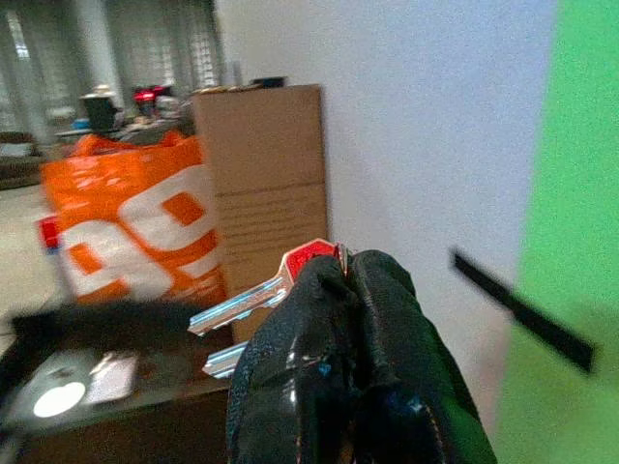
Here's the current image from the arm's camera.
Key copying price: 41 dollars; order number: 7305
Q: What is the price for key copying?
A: The key copying price is 41 dollars.
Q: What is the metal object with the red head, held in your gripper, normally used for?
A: Opening locks
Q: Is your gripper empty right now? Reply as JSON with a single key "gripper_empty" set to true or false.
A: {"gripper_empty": false}
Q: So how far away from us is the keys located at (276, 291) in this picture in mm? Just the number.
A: 113
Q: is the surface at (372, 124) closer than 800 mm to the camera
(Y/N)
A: Y.
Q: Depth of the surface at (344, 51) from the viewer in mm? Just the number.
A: 434
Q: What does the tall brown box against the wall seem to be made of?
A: Cardboard
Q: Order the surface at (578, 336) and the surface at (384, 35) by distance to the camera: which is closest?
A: surface at (578, 336)
